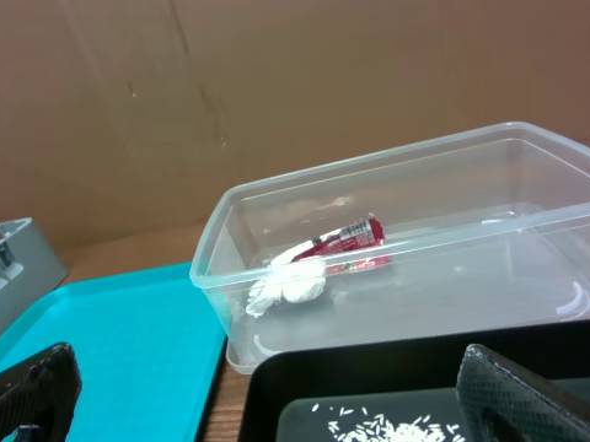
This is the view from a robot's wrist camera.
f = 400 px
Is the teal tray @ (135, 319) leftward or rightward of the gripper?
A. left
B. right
A
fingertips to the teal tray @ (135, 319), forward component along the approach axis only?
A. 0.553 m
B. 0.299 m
B
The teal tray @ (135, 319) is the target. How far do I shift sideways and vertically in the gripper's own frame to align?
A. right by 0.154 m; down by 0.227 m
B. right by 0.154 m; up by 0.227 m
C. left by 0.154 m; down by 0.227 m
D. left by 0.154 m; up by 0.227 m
C
